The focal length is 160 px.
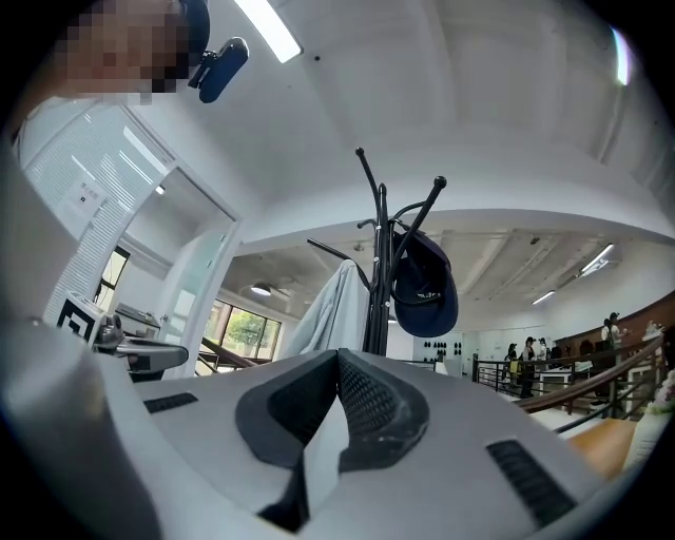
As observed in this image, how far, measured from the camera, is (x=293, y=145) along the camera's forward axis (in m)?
1.931

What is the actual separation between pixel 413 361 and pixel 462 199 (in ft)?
19.856

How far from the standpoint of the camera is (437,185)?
0.220m

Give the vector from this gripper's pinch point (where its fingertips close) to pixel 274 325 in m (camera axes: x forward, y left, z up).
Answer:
(5.752, 2.489, -2.099)

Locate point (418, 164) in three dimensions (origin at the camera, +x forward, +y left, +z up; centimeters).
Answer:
(130.9, -79.1, 105.7)

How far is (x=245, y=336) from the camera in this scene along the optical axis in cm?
501.7

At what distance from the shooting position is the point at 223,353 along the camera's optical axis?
1.173 meters

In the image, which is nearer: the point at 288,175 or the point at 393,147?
the point at 393,147

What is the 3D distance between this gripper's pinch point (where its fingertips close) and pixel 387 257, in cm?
28.2

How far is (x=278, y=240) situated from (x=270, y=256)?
9.721 ft

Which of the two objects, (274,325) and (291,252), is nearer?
(291,252)

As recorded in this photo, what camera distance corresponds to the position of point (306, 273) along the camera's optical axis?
495.2 cm

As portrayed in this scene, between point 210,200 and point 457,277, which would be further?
point 457,277

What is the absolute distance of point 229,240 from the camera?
1.566 metres

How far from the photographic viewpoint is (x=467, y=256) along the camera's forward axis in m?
3.355

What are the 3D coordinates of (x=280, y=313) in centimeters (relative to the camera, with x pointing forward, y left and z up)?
(519.4, 199.4, -147.8)

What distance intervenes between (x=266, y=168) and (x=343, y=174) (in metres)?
1.298

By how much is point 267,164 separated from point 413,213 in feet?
7.552

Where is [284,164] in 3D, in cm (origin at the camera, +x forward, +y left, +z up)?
(220.1, 86.2, 170.8)

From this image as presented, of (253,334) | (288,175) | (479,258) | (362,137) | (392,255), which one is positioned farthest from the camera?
(253,334)

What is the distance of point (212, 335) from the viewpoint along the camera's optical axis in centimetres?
418.1

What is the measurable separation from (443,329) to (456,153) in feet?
6.283

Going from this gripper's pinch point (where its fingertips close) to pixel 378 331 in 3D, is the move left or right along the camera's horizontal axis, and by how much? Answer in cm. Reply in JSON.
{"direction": "right", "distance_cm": 8.1}

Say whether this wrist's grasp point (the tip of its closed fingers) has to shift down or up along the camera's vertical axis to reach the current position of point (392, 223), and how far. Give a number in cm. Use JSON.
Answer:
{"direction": "up", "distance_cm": 18.3}

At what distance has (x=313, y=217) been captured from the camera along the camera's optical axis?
1.439m

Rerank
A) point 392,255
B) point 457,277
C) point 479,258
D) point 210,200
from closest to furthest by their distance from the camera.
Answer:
point 392,255 < point 210,200 < point 479,258 < point 457,277

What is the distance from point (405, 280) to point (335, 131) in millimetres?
2301
